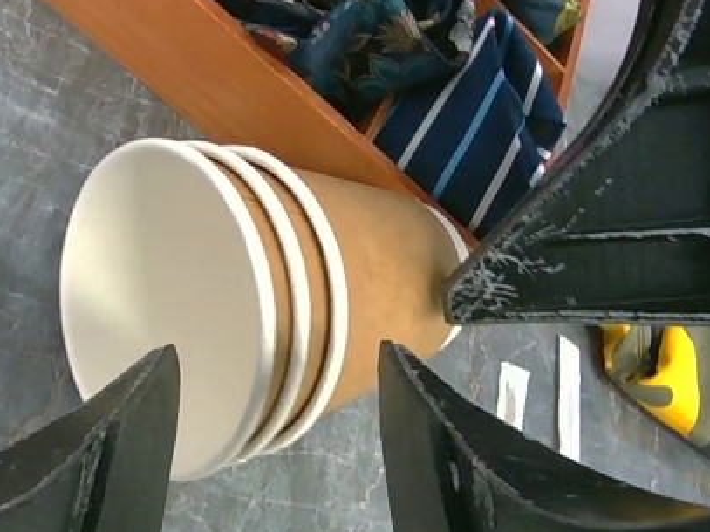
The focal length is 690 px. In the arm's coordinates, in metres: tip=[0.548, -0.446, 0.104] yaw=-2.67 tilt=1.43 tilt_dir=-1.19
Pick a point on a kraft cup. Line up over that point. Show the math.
Kraft cup: at (163, 257)
Going straight down, the gripper lands at: (257, 374)
Gap right in the image ≈ -0.019 m
Gap up in the image ≈ 0.034 m
Image right, in the arm's axes = (cos(yaw), sin(yaw)) = (cos(-2.67), sin(-2.67)) = (-0.891, -0.454)
Image up, in the arm's axes = (-sin(yaw), cos(yaw)) = (0.454, -0.891)
Move = gap right × image right + gap up × image up = -0.019 × (-0.891, -0.454) + 0.034 × (0.454, -0.891) = (0.032, -0.022) m
Goal = tip + move = (0.548, -0.446) + (0.032, -0.022) = (0.580, -0.468) m
Length of the move = √(0.032² + (-0.022)²) = 0.039 m
Already lined up (within 0.02 m)? 0.039 ≥ 0.02, so no
